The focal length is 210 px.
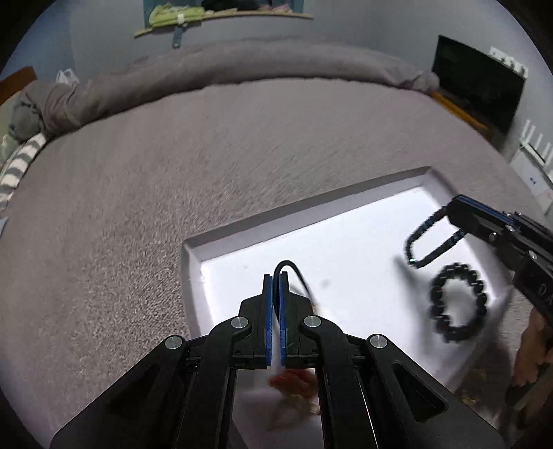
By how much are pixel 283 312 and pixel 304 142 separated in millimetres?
258

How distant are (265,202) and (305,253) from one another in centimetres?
7.0

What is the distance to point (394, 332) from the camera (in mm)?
135

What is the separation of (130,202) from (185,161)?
0.305 ft

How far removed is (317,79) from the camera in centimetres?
50.9

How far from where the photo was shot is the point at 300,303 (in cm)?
9.4

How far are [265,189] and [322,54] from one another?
579 millimetres

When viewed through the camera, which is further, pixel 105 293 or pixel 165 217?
pixel 165 217

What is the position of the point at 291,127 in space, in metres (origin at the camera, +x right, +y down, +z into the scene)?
(0.025, -0.162, 0.314)

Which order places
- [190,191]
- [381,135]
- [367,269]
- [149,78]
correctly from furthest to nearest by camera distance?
[149,78] → [381,135] → [190,191] → [367,269]

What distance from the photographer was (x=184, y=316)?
14.4 centimetres

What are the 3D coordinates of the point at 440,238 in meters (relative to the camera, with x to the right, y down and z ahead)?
(0.182, 0.011, 0.185)

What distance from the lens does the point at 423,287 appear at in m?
0.15

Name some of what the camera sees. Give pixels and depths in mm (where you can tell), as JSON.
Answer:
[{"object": "bracelet", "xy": [429, 238]}, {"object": "thin black cord", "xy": [289, 264]}, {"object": "grey bed", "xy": [173, 165], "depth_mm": 254}]

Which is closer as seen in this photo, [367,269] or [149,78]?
[367,269]

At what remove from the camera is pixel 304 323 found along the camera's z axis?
0.252 ft

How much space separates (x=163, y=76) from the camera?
39.8 cm

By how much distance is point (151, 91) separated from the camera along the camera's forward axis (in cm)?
40.9
